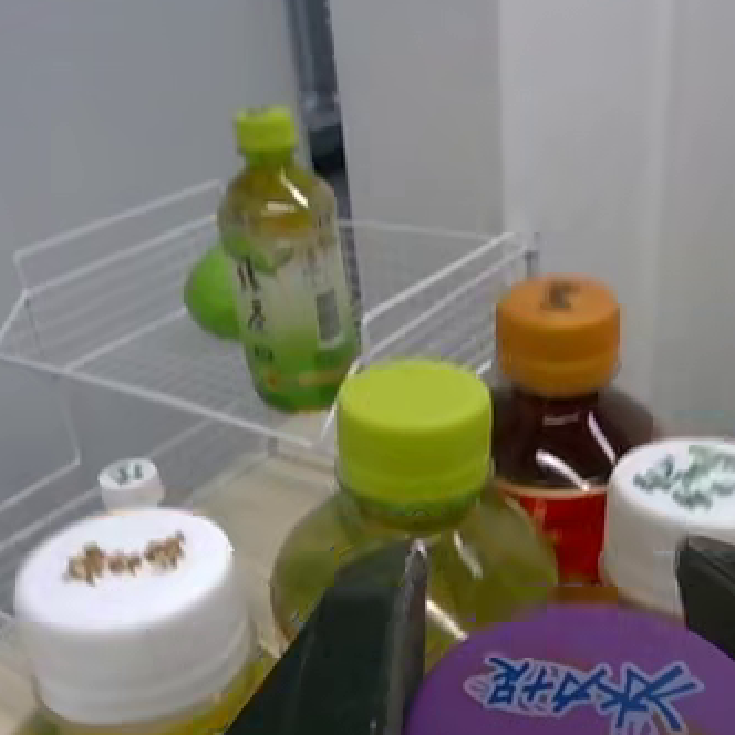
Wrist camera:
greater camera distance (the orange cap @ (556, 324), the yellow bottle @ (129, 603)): orange cap
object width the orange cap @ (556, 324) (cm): 2.9
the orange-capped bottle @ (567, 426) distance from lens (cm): 21.4
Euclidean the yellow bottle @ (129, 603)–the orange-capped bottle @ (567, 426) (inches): 4.9
